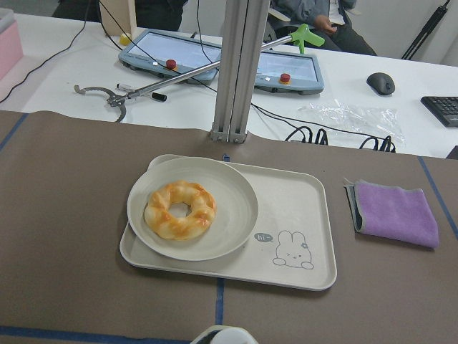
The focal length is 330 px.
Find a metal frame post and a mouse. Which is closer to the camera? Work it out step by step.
Metal frame post: at (237, 72), depth ≈ 56.3 cm
Mouse: at (380, 83), depth ≈ 101.0 cm
Depths: 56.3 < 101.0
Answer: metal frame post
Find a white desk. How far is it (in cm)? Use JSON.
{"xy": [64, 107], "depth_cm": 80.0}
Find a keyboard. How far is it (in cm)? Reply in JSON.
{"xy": [442, 109], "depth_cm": 96.4}
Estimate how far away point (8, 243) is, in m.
0.455
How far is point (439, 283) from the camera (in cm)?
49.5
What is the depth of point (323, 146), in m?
0.663
